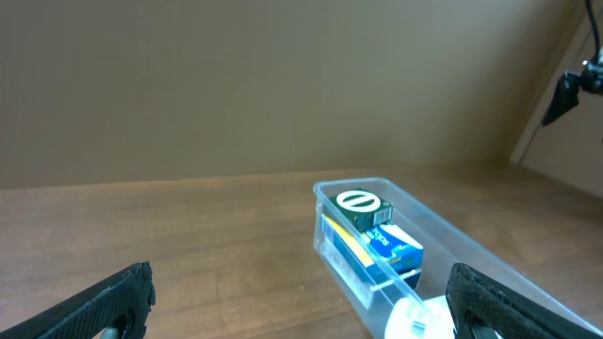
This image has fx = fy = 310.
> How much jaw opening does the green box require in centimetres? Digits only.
6.2
